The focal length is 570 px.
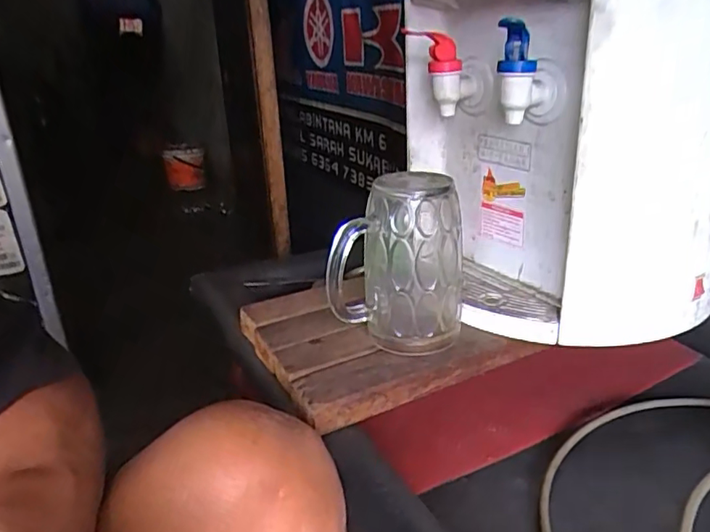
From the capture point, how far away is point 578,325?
16.72 inches

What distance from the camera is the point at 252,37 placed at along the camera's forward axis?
1.164 m

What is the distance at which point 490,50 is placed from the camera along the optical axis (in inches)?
16.92

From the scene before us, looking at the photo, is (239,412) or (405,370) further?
(405,370)

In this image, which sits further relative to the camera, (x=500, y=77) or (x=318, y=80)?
(x=318, y=80)

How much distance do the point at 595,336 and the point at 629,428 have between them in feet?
0.259

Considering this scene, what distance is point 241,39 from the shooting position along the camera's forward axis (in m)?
1.444

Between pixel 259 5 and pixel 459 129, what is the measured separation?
75.1cm

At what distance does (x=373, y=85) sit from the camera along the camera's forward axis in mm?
1101

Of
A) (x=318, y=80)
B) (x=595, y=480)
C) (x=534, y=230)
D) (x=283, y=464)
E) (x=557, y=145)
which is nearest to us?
(x=283, y=464)

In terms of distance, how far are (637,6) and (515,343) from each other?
25.1cm

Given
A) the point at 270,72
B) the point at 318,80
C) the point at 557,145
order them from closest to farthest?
the point at 557,145 → the point at 270,72 → the point at 318,80

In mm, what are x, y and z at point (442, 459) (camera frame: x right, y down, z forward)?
(68, 151, 437)

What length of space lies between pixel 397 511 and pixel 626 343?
227mm

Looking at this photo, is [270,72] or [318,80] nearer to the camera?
[270,72]

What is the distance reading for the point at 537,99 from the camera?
1.361 feet

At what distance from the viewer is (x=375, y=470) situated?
0.352m

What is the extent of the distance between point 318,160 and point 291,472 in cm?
116.3

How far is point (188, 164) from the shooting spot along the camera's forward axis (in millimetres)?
2509

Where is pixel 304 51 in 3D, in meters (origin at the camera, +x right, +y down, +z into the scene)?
(-0.115, -0.493, 1.311)

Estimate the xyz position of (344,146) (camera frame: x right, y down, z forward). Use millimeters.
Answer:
(-23, -264, 1257)

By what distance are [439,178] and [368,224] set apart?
0.063 metres

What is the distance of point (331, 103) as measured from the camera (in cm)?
128.9
